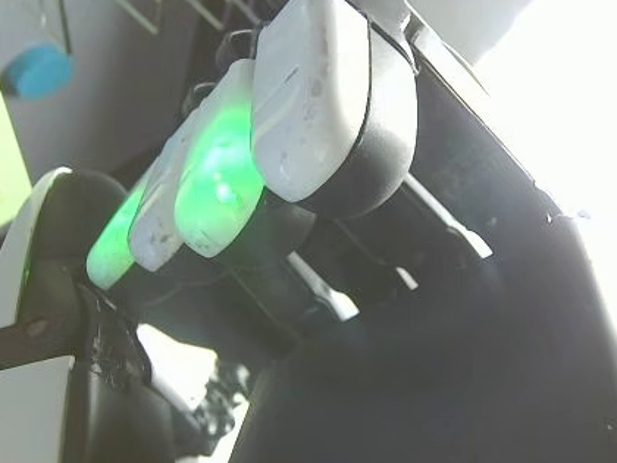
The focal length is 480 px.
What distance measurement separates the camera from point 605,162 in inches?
16.72

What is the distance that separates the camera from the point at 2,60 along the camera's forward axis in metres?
0.388

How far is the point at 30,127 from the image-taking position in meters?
0.489

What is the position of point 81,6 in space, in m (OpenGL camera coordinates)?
(-0.177, 0.177, -0.393)

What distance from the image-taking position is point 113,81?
1.648ft

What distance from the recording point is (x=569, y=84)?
1.237 ft

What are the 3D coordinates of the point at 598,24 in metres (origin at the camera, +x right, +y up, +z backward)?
(0.220, 0.158, -0.329)

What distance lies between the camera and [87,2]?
39.1 cm

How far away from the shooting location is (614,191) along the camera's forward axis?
450 millimetres

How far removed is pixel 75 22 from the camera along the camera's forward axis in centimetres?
40.4

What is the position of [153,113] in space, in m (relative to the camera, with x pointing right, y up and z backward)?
(-0.183, 0.142, -0.597)

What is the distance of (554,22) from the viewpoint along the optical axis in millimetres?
342
